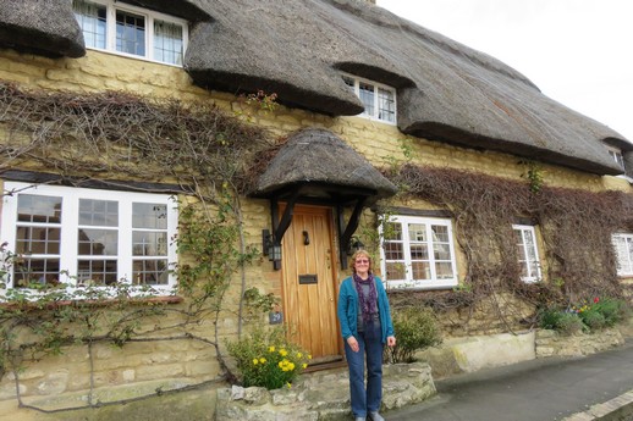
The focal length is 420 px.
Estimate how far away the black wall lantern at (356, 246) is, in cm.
614.1
